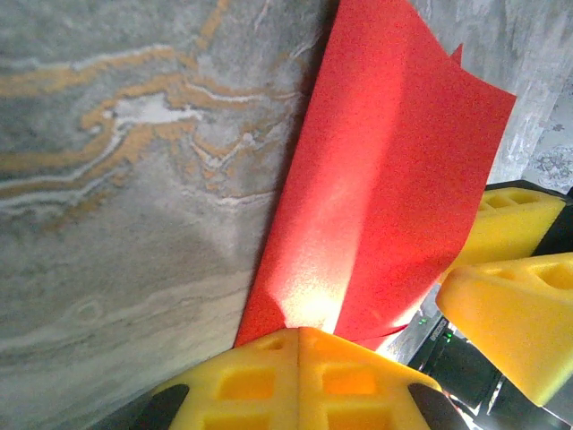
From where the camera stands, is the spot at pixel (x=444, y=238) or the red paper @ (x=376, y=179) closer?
The red paper @ (x=376, y=179)

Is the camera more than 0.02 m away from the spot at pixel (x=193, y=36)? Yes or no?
Yes

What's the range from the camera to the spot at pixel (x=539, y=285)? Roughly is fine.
0.10 m

